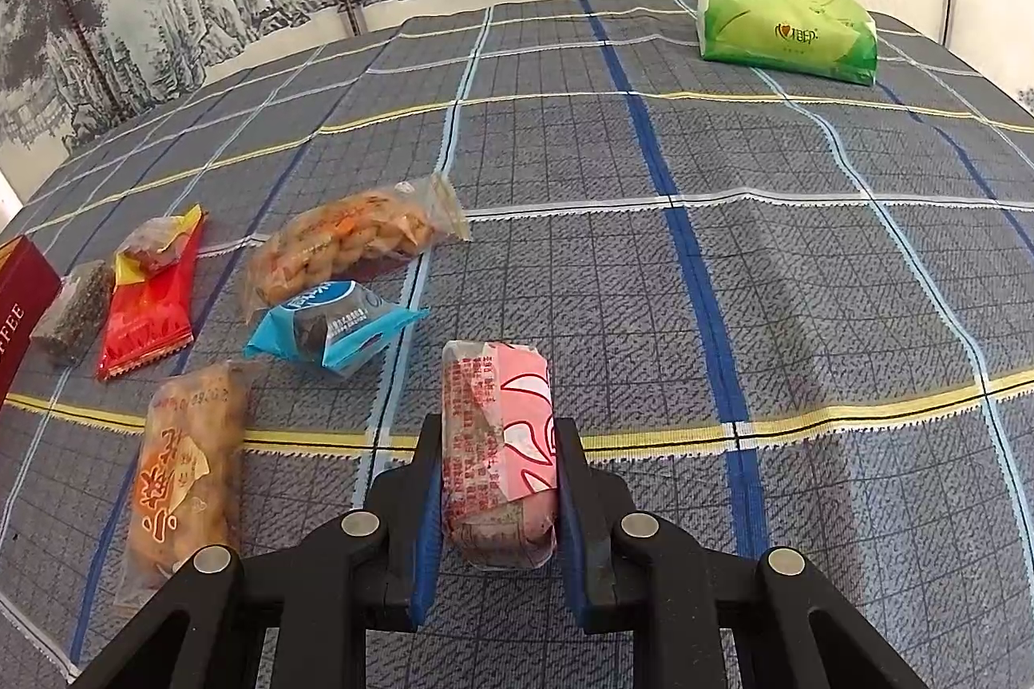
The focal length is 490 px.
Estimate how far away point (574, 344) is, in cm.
15.4
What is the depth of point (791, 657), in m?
0.044
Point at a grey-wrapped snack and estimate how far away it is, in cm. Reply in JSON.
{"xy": [75, 322], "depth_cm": 19.3}
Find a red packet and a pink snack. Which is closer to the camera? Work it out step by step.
Red packet: pixel (150, 322), depth ≈ 18.8 cm
Pink snack: pixel (496, 397), depth ≈ 10.9 cm
Compare the depths: 10.9 < 18.8
Closer: pink snack
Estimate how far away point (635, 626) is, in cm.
6.3
